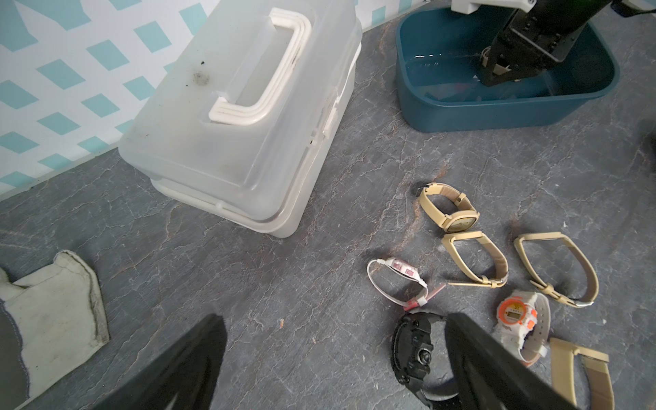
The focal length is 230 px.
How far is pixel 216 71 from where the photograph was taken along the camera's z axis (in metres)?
0.208

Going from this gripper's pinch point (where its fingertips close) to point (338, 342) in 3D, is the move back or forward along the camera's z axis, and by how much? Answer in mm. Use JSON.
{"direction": "forward", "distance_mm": 145}

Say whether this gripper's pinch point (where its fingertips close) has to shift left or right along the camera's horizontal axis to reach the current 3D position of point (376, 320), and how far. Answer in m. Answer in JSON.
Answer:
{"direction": "right", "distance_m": 0.048}

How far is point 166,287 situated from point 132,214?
0.115 m

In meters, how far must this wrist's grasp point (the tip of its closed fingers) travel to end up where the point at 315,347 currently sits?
0.174

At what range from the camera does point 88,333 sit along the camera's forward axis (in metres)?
0.252

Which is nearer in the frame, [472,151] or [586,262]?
[586,262]

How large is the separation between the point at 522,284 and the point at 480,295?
0.048m

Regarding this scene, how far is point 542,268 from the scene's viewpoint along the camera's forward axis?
253 millimetres

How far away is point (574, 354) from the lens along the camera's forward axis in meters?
0.197

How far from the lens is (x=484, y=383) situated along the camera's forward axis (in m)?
0.074

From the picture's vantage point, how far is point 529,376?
0.062m

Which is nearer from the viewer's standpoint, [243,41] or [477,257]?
[243,41]

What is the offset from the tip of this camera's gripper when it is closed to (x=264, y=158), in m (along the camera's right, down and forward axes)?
(-0.052, -0.080, 0.083)

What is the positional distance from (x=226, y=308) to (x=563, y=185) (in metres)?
0.429

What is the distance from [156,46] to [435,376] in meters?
0.505

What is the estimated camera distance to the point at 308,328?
24.7 centimetres

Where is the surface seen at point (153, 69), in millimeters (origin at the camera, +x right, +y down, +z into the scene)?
(-259, -177, 334)

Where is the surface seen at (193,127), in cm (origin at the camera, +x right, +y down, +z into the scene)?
(-11.5, -5.5, 19.0)

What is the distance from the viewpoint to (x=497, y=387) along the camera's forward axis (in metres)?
0.067

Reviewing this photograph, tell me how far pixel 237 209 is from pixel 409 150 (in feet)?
0.763

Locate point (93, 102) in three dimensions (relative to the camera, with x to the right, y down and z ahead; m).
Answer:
(-0.344, -0.130, 0.330)

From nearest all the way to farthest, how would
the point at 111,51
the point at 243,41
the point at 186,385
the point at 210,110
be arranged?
the point at 186,385, the point at 210,110, the point at 243,41, the point at 111,51

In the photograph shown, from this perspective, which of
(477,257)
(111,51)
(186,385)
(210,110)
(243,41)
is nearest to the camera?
(186,385)

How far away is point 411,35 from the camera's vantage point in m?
0.337

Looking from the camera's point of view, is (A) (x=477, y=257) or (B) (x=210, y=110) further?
(A) (x=477, y=257)

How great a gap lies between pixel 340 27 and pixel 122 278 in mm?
373
